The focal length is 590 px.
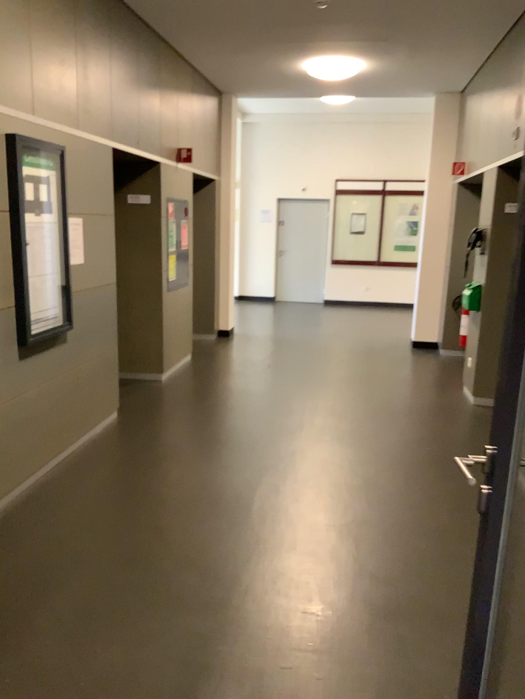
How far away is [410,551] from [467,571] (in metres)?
0.27

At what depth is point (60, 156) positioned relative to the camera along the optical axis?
3500 mm

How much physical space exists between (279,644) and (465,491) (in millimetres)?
1792

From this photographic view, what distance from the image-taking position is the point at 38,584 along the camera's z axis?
2.54m

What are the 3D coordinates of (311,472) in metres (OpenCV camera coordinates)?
(0.32, 0.84, 3.76)

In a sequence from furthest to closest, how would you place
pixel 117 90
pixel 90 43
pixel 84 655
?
pixel 117 90, pixel 90 43, pixel 84 655

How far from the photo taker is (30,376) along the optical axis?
3.39 meters

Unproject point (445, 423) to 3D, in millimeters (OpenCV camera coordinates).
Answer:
(1452, 642, 4633)

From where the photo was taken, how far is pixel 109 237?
4.47 metres

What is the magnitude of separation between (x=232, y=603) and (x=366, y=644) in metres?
0.57

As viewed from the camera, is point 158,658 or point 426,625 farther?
point 426,625

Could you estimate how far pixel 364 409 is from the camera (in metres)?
4.90

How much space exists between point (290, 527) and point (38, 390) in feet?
5.49

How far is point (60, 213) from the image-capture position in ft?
11.5

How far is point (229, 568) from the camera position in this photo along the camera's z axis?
270 centimetres

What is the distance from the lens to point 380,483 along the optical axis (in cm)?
363

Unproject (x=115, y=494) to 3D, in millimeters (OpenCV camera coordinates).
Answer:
(-848, 883, 3402)

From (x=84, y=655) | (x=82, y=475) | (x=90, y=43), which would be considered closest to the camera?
(x=84, y=655)

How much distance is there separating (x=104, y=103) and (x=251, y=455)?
2.69 m

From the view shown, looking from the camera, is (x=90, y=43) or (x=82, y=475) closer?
(x=82, y=475)

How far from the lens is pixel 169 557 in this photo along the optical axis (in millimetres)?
2779

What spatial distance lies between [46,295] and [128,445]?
127cm
